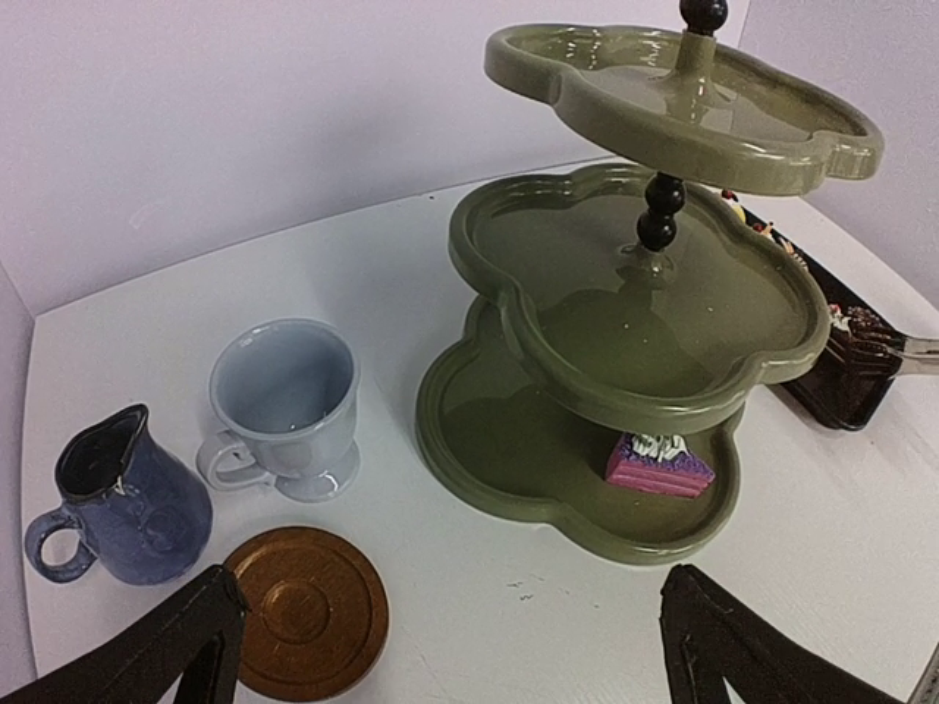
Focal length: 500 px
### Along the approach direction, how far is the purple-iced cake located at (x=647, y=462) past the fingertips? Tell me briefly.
Roughly 7.2 inches.

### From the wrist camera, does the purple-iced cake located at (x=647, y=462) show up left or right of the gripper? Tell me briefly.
Right, no doubt.

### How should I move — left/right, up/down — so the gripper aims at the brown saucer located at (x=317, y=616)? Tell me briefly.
About 3.2 inches to the left and 6.5 inches down.

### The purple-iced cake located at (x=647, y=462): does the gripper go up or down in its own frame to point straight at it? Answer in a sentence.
In gripper coordinates, pointing straight at the purple-iced cake located at (x=647, y=462) requires the gripper to move down.

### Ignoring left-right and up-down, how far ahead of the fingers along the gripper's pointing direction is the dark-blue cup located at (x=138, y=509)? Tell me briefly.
4.3 inches forward.

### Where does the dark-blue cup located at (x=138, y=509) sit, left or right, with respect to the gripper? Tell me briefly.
My answer: left.

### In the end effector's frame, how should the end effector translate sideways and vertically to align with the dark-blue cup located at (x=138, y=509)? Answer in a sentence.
In the end effector's frame, pointing the fingers straight at the dark-blue cup located at (x=138, y=509) calls for a shift of 7.0 inches to the left and 3.8 inches down.

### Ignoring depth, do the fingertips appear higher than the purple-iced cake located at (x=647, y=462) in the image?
No.

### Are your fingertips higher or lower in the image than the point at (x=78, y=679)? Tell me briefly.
The fingertips are higher in the image.

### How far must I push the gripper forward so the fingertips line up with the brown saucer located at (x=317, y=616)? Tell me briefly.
About 3.9 inches.

